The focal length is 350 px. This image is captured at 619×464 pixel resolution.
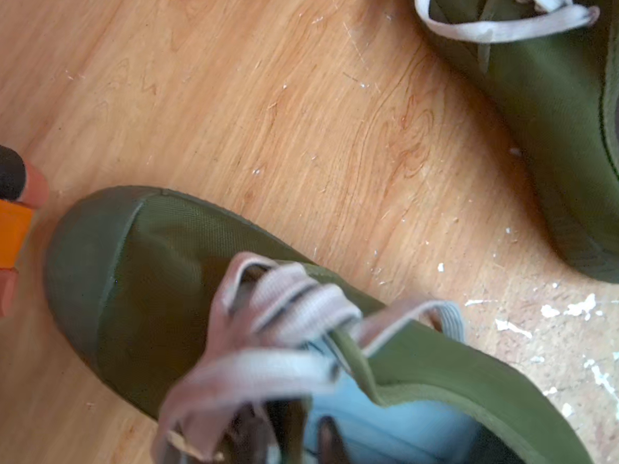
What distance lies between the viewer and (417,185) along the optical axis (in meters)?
0.23

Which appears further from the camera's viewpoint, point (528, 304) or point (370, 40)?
point (370, 40)

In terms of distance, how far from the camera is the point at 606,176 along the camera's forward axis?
0.570 ft

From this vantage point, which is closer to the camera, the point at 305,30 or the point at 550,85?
the point at 550,85

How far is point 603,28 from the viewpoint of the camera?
0.561ft

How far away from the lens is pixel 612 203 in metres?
0.17

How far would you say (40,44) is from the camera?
23.6cm

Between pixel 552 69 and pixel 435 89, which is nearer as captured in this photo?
pixel 552 69

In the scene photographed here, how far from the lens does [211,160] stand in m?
0.23

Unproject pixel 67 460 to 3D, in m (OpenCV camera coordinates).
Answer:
(-0.139, 0.122, 0.193)

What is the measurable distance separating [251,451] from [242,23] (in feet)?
0.81

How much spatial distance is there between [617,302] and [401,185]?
142 millimetres

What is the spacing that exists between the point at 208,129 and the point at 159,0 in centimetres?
9.9

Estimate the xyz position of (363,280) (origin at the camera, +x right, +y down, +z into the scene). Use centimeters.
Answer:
(3.2, 2.8, 21.8)

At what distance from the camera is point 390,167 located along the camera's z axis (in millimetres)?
231

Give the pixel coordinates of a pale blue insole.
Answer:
[386,422]

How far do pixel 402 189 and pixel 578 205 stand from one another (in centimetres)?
8.9

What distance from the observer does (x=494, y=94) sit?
0.22m
